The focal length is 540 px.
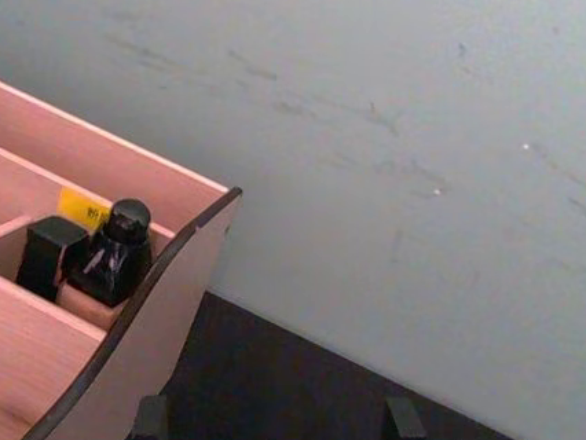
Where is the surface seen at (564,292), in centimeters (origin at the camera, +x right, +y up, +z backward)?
(19.3, -5.2, -39.9)

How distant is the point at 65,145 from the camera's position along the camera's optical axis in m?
0.30

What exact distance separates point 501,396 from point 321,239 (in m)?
0.19

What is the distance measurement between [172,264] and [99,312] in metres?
0.04

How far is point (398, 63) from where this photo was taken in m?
0.37

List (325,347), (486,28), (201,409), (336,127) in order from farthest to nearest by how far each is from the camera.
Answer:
(325,347)
(336,127)
(486,28)
(201,409)

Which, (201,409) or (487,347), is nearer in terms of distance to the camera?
(201,409)

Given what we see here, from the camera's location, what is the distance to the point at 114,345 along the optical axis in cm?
19.0

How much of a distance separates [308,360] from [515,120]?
0.23 meters

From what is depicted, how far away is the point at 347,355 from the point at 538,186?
19.4 centimetres

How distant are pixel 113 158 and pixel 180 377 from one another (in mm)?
149

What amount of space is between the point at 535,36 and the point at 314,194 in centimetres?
17.6

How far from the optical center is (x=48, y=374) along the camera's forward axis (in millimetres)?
205

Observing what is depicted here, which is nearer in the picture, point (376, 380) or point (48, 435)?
point (48, 435)

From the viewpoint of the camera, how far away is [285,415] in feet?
1.16

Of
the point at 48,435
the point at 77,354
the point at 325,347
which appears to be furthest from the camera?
the point at 325,347

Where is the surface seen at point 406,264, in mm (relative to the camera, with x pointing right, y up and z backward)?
(85, -34, -416)

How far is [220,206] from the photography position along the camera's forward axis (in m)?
0.26

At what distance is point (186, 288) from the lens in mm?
266

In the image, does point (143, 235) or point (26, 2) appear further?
point (26, 2)

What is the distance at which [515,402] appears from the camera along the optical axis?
432 mm

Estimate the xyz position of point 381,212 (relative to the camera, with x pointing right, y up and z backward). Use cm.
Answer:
(6.5, 0.5, -40.8)

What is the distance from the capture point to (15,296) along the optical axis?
19.7 centimetres
